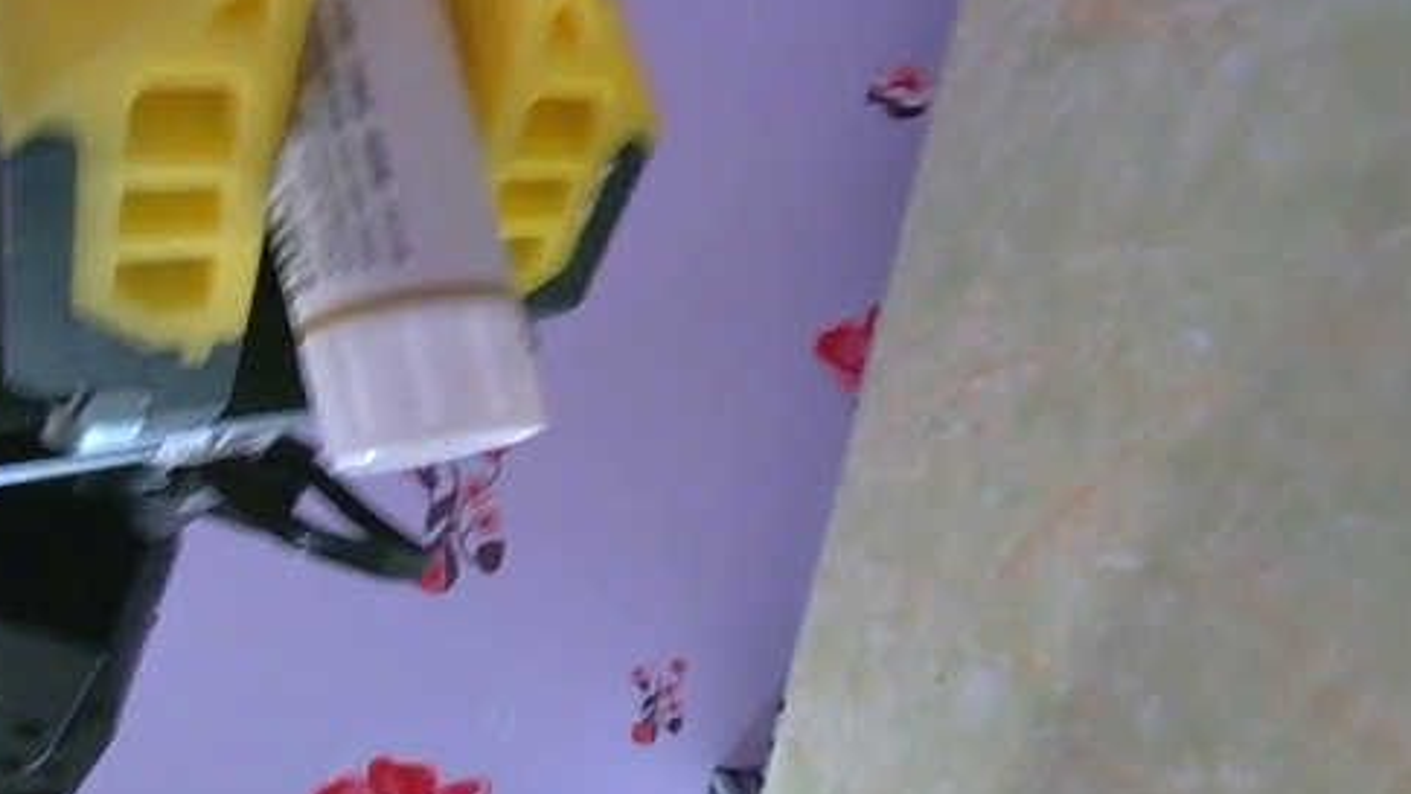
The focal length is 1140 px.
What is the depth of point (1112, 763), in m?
0.421
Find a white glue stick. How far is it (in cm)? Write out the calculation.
Location: (408, 315)
Endpoints: (276, 173), (472, 127)
Apparent size = √((472 - 276)² + (173 - 127)²) = 201 px
Physical size ≈ 2.1 cm
Distance from the camera = focal length · physical size / apparent size = 1140 · 2.1 / 201 = 11.9 cm
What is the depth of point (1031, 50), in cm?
57.5
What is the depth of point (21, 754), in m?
0.248
